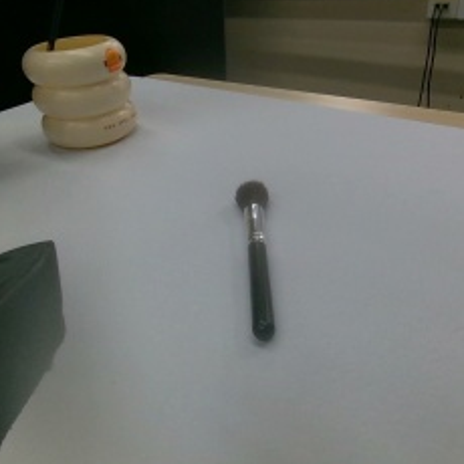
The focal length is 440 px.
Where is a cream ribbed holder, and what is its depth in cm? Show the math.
Position in the image: (81, 91)
Endpoints: (33, 99), (129, 85)
Apparent size = sqrt((129 - 33)**2 + (99 - 85)**2) = 97 px
True size ~ 9.7 cm
Depth = focal length * true size / apparent size = 440 * 9.7 / 97 = 44.0 cm
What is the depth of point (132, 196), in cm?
36.7
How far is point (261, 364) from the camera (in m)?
0.212
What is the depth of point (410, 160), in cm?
37.9
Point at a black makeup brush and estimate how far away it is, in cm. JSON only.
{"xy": [253, 196], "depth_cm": 32.1}
